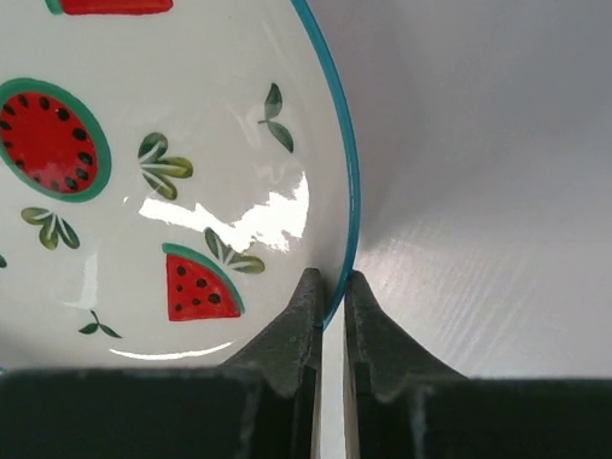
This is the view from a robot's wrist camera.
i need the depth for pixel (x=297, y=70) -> 4.9 inches.
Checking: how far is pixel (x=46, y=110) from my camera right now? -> 6.0 inches.
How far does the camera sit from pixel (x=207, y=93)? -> 5.3 inches.
